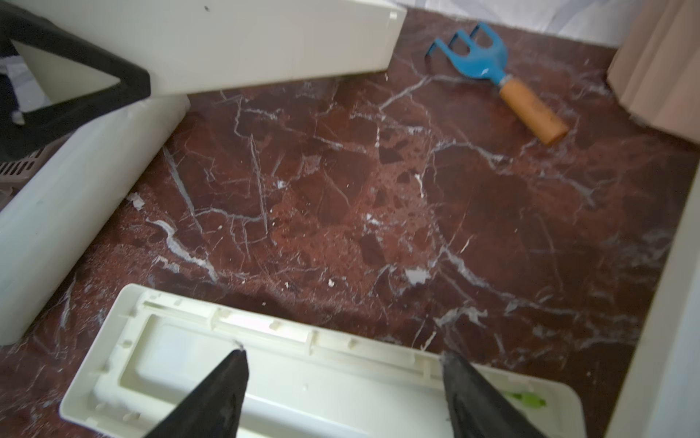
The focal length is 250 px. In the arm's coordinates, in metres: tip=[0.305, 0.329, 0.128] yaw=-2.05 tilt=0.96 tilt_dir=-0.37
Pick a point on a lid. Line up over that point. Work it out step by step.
Lid: at (334, 384)
Where the gripper would land: (364, 361)
Gap right in the picture: about -0.025 m
Gap up in the picture: about -0.014 m
Picture right, in the arm's axes = (cos(yaw), sin(yaw)) = (cos(-2.05), sin(-2.05)) = (-0.461, -0.887)
Picture up, in the arm's axes = (-sin(yaw), cos(yaw)) = (0.887, -0.461)
Move = gap right * picture right + gap up * picture up = -0.025 * (-0.461, -0.887) + (-0.014) * (0.887, -0.461) = (-0.001, 0.029) m
Goal = tip + move = (0.305, 0.329) + (-0.001, 0.029) = (0.304, 0.358) m
Distance to move = sqrt((-0.001)^2 + 0.029^2) = 0.029 m
Lined up to begin with (within 0.02 m)? 0.029 >= 0.02, so no
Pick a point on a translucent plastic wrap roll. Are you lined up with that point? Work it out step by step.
Translucent plastic wrap roll: at (54, 216)
Where the gripper would land: (364, 361)
Gap right in the picture: about -0.293 m
Gap up in the picture: about 0.114 m
Picture right, in the arm's axes = (cos(yaw), sin(yaw)) = (cos(-2.05), sin(-2.05)) = (-0.461, -0.887)
Picture up, in the arm's axes = (-sin(yaw), cos(yaw)) = (0.887, -0.461)
Move = gap right * picture right + gap up * picture up = -0.293 * (-0.461, -0.887) + 0.114 * (0.887, -0.461) = (0.236, 0.207) m
Goal = tip + move = (0.305, 0.329) + (0.236, 0.207) = (0.541, 0.536) m
Distance to move = sqrt(0.236^2 + 0.207^2) = 0.314 m
Lined up (within 0.02 m)? 0.314 >= 0.02, so no
